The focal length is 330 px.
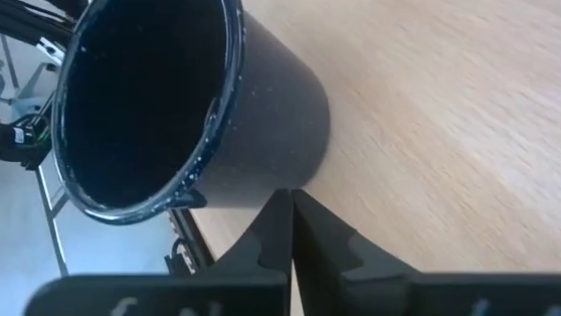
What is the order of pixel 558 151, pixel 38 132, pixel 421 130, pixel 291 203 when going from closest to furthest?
pixel 291 203 < pixel 558 151 < pixel 421 130 < pixel 38 132

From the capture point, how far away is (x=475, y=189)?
0.129 m

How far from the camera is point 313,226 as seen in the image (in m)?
0.080

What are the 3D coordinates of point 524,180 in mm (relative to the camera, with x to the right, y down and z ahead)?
(89, 8, 122)

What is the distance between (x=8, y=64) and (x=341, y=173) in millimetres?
3233

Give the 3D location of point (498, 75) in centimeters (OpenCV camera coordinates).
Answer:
(8.5, -3.2, 13.0)

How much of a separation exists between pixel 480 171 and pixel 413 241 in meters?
0.038

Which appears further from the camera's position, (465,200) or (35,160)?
(35,160)

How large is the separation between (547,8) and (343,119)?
0.285 ft

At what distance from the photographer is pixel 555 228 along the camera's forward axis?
0.381 ft

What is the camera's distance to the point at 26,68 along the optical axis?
8.322ft

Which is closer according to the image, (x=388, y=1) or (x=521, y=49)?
(x=521, y=49)

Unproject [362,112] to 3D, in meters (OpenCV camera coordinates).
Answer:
(0.039, -0.022, 0.156)

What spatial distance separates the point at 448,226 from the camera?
5.20 inches

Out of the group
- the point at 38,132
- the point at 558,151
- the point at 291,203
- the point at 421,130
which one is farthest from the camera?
the point at 38,132

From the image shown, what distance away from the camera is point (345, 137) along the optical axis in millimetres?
159

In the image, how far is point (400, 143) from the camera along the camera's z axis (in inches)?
5.77

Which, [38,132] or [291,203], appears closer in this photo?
[291,203]

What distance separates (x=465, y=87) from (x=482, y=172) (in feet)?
0.115

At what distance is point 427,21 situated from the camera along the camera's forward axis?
0.476 ft

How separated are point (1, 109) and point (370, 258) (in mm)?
3043

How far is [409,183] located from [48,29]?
1.815 feet

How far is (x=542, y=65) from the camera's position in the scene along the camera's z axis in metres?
0.123
